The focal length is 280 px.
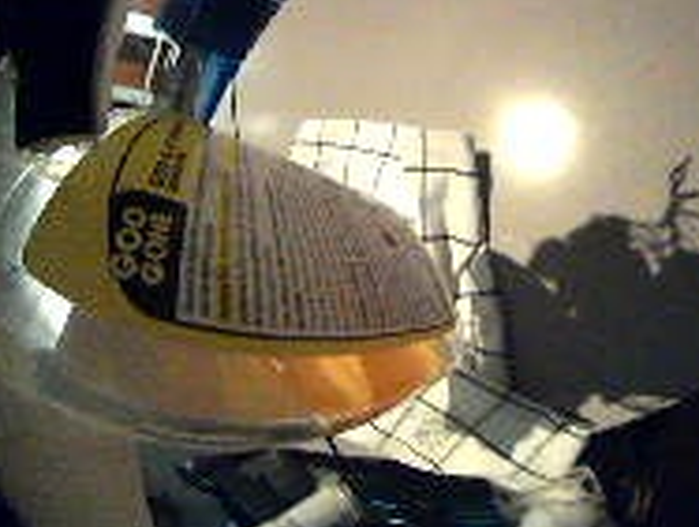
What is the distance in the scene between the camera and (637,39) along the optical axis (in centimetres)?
9.1

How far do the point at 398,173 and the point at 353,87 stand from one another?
145mm

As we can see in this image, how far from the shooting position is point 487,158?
20.4cm

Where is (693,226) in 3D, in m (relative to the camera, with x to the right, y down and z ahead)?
(0.225, -0.013, 0.094)

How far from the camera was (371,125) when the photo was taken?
28.7 centimetres

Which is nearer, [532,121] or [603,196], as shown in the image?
[603,196]

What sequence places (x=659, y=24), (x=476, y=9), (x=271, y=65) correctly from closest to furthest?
(x=659, y=24) → (x=476, y=9) → (x=271, y=65)

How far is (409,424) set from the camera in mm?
257

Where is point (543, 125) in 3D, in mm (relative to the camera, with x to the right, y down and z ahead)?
(147, -106, 165)

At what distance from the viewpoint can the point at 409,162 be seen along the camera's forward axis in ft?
0.684

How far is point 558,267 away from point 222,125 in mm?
777

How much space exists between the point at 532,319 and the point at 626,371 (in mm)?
89

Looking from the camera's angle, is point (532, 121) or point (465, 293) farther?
point (465, 293)

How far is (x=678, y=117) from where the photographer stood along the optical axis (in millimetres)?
86

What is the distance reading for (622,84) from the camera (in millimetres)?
112

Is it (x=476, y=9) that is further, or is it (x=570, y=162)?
(x=476, y=9)

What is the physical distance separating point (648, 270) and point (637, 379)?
8.8 cm

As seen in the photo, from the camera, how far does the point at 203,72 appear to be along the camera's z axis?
1.782 m

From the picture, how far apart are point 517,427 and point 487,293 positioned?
11.8cm

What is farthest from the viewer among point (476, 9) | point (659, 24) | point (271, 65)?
point (271, 65)

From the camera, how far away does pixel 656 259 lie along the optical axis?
0.119 metres

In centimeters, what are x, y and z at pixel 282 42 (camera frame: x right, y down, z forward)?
(-15.8, -40.6, 44.9)

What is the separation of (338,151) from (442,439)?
33.1 centimetres
